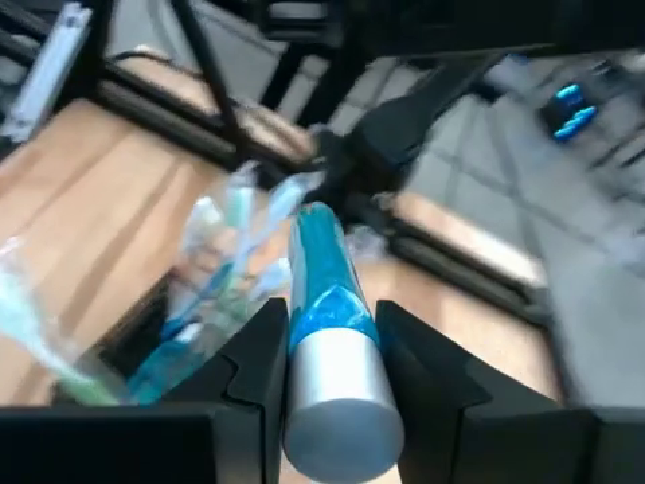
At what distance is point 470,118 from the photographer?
396.8 cm

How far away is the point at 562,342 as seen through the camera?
0.675 m

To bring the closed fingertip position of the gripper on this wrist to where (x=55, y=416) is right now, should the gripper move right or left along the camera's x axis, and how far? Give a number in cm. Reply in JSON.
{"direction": "left", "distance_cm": 2.4}

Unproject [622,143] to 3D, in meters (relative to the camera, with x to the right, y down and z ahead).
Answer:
(3.216, -1.062, 4.915)

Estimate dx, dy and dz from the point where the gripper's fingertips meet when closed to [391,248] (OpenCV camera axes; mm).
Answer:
(93, -10, 512)

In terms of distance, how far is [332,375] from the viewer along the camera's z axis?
81 mm

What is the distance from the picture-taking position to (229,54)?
2475 millimetres

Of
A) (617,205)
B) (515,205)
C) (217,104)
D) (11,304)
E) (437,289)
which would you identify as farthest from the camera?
(617,205)

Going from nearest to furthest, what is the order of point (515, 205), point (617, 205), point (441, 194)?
point (441, 194), point (515, 205), point (617, 205)

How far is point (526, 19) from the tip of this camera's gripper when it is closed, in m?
0.097

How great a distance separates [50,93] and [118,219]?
0.507 ft

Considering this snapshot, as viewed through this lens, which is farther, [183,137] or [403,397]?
[183,137]

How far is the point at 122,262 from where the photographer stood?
0.401 m

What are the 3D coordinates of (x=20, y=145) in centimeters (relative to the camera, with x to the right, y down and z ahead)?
(-30.6, -9.8, 41.9)

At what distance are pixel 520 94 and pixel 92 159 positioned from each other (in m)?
5.484

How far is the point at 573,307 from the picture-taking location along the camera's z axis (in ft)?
9.065

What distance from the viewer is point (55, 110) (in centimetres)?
47.0

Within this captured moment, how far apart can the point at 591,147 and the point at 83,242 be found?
577.5 centimetres

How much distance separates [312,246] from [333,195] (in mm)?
447

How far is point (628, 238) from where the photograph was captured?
394.3 centimetres

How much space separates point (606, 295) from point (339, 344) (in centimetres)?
358.1

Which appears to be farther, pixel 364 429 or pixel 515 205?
pixel 515 205

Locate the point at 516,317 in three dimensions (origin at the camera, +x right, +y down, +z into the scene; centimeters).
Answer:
(29.4, 11.6, 68.7)

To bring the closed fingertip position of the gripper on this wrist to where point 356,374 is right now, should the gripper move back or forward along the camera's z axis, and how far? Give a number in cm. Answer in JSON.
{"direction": "back", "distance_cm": 2.8}

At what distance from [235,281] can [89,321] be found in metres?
0.145

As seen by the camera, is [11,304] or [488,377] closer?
[488,377]

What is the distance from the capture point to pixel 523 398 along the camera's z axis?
0.207 ft
